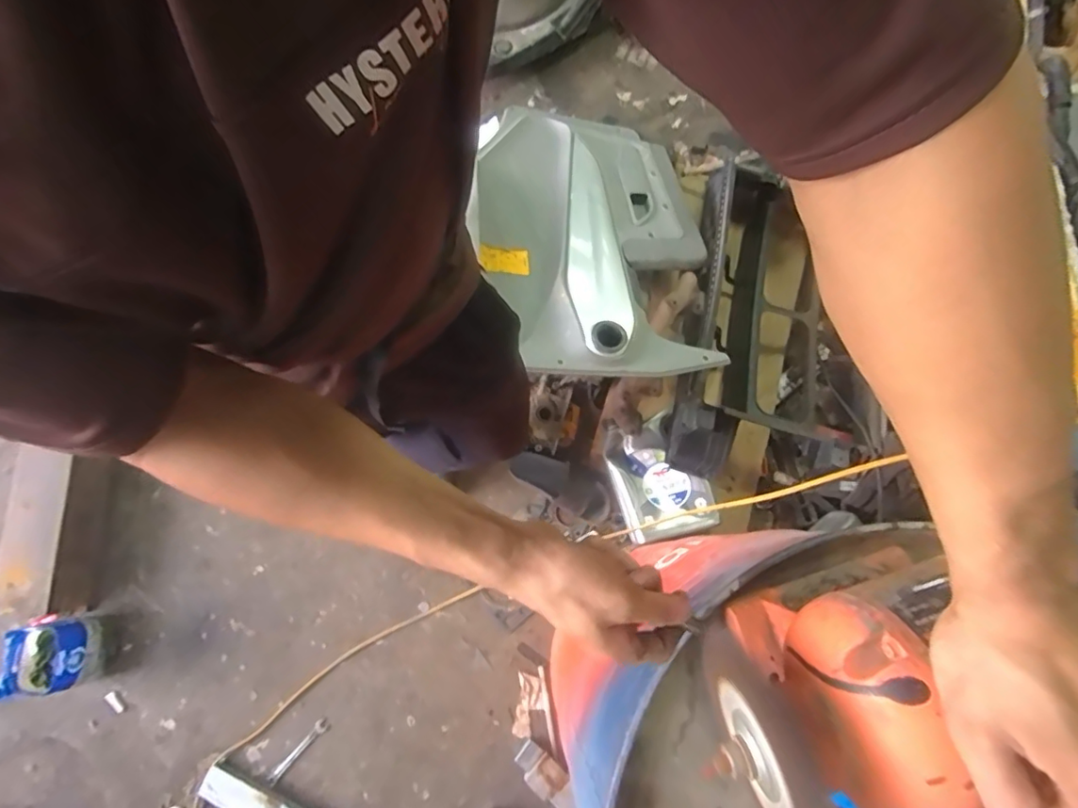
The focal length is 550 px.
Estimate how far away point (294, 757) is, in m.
1.241
